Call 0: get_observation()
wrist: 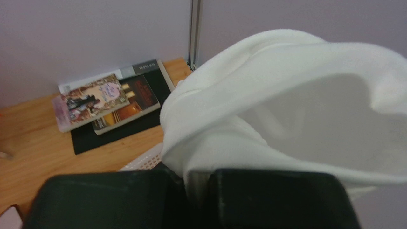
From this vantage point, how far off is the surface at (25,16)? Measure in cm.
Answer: 46.2
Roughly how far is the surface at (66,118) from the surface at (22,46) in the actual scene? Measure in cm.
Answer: 20.6
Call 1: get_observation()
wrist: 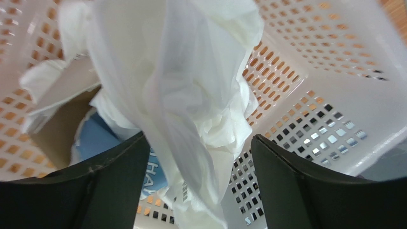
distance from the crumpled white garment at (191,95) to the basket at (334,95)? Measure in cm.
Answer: 17.2
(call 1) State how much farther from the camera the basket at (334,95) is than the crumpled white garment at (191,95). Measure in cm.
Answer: 8.9
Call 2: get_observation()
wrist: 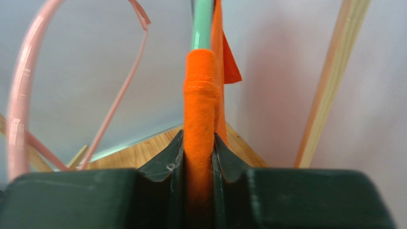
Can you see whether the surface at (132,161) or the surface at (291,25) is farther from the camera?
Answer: surface at (132,161)
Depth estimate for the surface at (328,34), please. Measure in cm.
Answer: 30.2
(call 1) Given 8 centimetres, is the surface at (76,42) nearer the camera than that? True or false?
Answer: False.
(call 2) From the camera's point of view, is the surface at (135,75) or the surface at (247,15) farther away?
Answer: surface at (135,75)
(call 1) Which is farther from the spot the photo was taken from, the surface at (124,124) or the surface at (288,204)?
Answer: surface at (124,124)
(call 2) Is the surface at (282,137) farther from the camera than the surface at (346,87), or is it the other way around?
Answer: surface at (282,137)
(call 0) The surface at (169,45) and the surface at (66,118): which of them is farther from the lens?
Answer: surface at (169,45)
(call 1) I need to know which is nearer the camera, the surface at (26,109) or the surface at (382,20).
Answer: surface at (382,20)
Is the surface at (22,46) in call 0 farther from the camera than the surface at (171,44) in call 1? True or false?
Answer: True.
